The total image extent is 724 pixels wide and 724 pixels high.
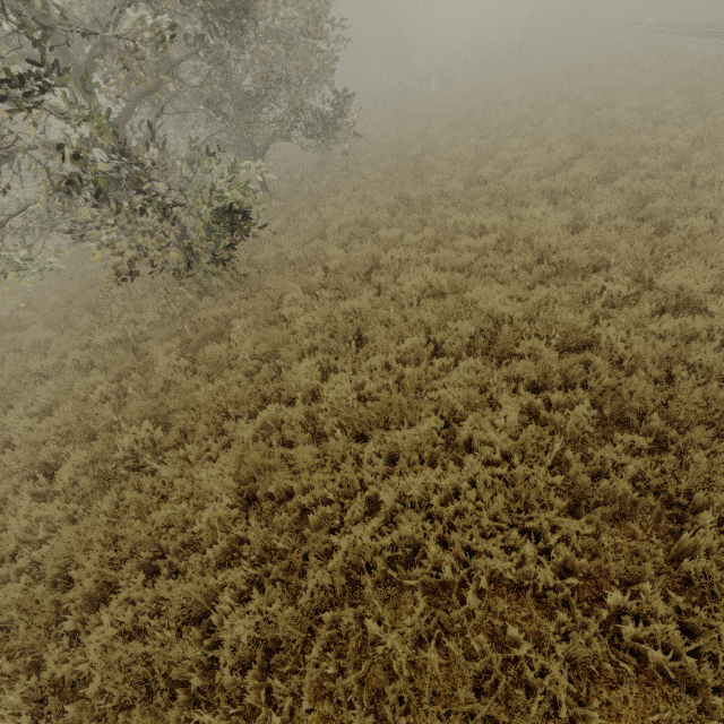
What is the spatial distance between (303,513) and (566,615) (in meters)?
2.97

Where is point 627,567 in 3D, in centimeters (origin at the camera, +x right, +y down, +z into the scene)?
(238, 185, 325)

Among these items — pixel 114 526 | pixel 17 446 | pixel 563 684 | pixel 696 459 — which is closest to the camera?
pixel 563 684

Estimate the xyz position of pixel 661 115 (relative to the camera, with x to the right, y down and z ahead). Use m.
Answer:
(10.17, -8.36, 12.30)

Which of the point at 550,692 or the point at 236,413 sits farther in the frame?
the point at 236,413

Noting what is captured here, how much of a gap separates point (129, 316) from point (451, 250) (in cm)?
833

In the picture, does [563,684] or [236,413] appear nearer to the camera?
[563,684]

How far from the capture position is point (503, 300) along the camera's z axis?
20.5ft

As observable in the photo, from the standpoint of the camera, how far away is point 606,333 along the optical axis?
5.61 m

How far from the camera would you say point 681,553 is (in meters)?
3.45

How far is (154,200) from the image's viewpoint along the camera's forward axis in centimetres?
683

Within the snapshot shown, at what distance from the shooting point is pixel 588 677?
302 centimetres

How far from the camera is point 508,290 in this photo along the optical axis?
21.6ft

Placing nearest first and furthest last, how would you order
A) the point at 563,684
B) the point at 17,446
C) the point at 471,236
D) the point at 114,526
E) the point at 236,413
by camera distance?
the point at 563,684
the point at 114,526
the point at 236,413
the point at 17,446
the point at 471,236

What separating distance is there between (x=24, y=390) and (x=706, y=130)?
18702 millimetres

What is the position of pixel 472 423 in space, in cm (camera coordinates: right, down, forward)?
(148, 83, 486)

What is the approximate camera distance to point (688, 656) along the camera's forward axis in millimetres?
2938

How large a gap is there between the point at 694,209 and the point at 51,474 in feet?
44.3

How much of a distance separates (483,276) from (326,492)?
568 centimetres

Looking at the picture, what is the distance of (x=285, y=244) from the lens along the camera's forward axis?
10797 mm

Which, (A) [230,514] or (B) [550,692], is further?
(A) [230,514]

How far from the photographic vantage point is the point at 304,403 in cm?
612

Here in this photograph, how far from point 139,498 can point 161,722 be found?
95.3 inches
